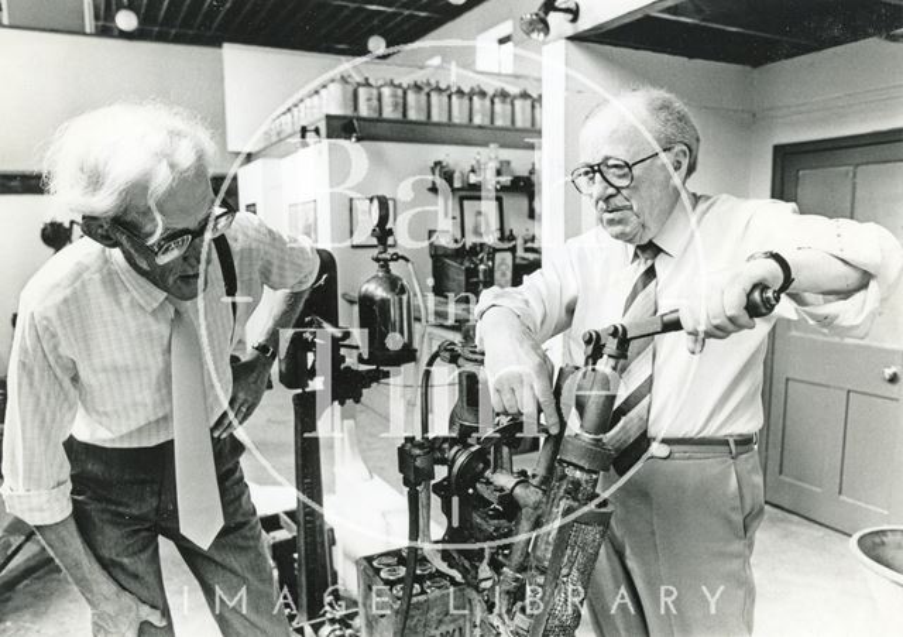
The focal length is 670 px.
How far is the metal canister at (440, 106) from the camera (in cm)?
559.8
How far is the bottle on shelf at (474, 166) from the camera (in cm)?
564.1
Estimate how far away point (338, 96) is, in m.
5.176
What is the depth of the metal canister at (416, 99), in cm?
547.7
